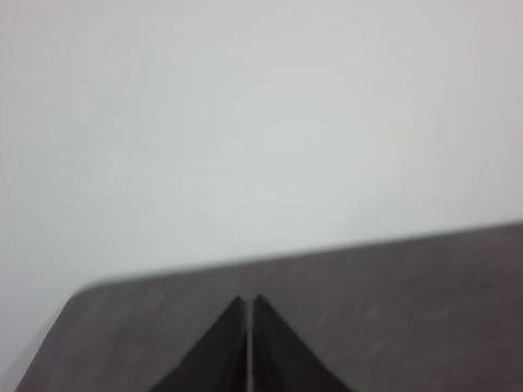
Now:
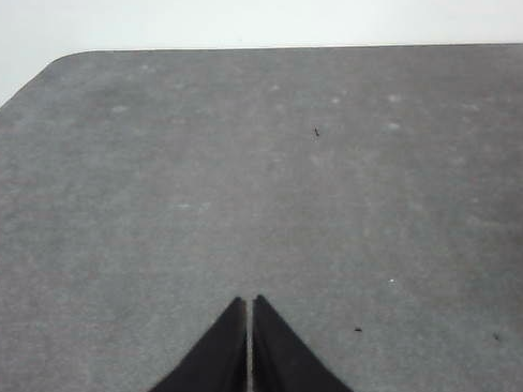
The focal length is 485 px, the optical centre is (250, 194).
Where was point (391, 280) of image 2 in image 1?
out of view
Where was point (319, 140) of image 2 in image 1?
hidden
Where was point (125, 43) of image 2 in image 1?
[133, 273]
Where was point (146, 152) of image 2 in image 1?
out of view
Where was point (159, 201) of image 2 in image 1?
out of view
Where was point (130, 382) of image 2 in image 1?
out of view
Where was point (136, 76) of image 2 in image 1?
[145, 309]
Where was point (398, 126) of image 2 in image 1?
[377, 348]
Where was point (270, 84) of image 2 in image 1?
hidden
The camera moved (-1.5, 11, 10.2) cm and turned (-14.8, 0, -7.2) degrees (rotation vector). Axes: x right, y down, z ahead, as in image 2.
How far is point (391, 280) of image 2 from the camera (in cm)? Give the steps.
Match in image 1: out of view, so can't triangulate
Estimated depth ≈ 29.7 cm
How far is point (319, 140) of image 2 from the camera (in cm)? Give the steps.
Match in image 1: hidden, so can't triangulate
Estimated depth ≈ 45.3 cm
